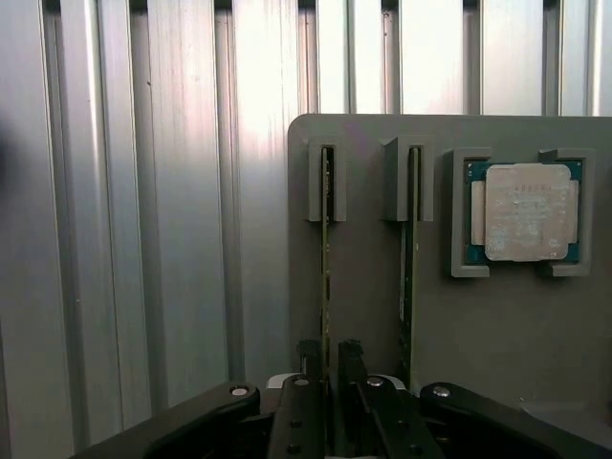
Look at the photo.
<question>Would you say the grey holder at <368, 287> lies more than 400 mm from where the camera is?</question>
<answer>No</answer>
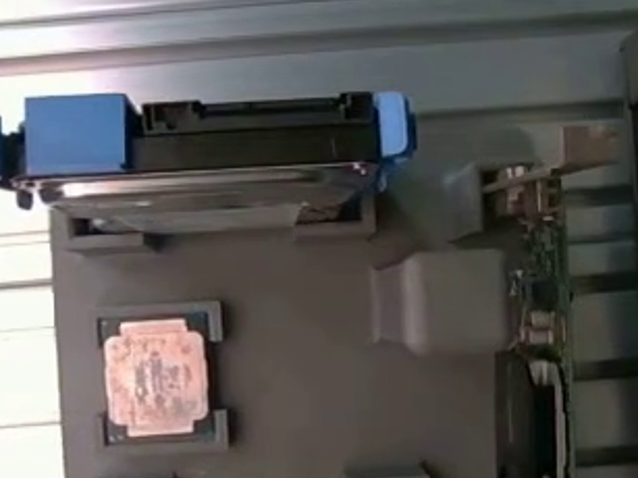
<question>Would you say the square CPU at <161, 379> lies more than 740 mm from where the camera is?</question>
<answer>No</answer>
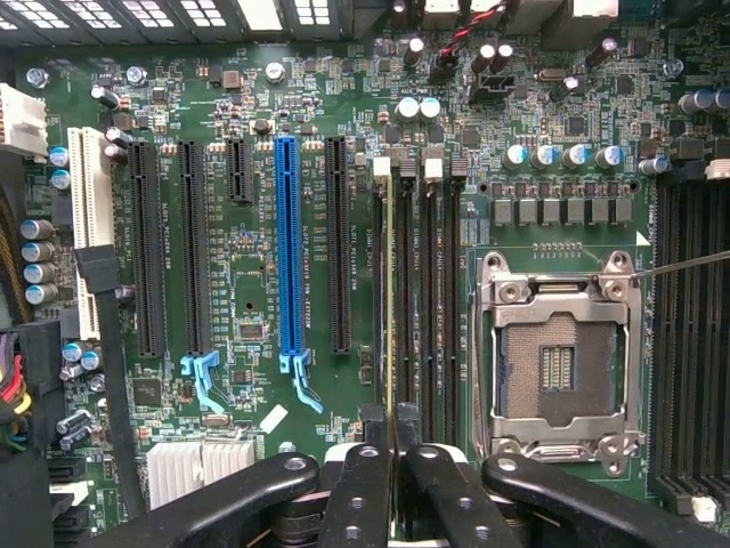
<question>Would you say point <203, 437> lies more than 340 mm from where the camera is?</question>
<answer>No</answer>
